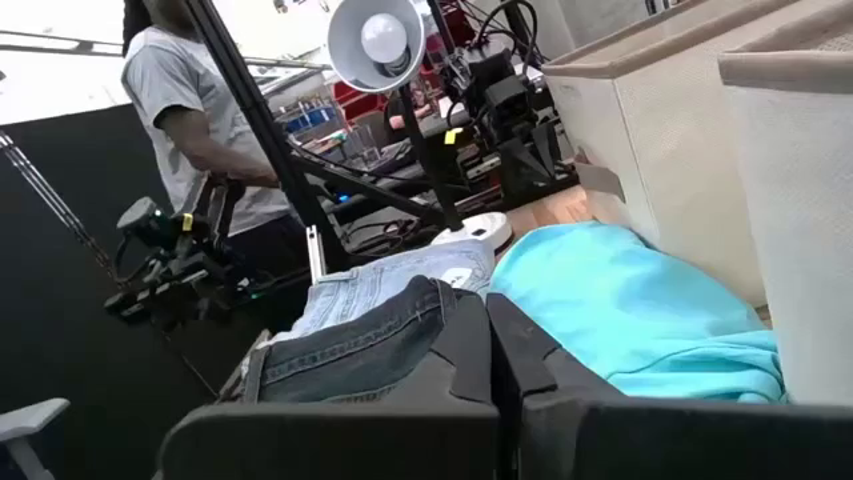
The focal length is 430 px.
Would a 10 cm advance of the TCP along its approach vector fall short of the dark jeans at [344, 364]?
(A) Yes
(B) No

A

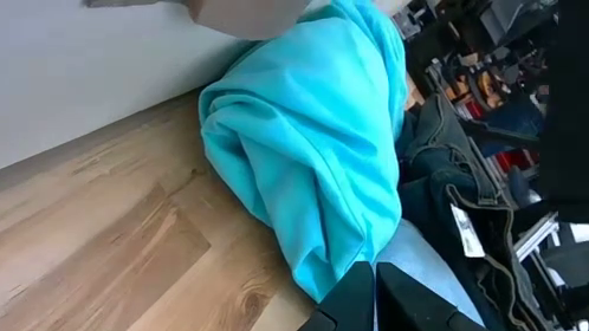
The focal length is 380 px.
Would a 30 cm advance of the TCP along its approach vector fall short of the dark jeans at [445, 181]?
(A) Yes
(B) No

B

